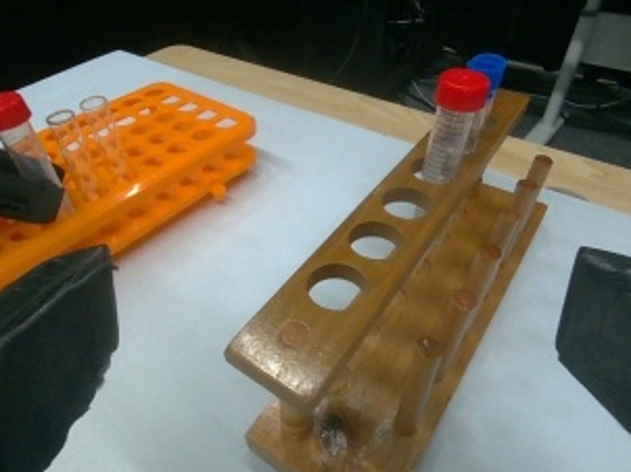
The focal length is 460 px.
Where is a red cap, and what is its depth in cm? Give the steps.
Location: (464, 84)
Edges: (437, 83), (486, 96)
Apparent size = sqrt((486 - 437)**2 + (96 - 83)**2) = 51 px
Real size ~ 2.0 cm
Distance from the camera = focal length * real size / apparent size = 460 * 2.0 / 51 = 18.0 cm
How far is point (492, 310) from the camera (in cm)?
24.6
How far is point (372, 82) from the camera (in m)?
1.628
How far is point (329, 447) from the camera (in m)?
0.194
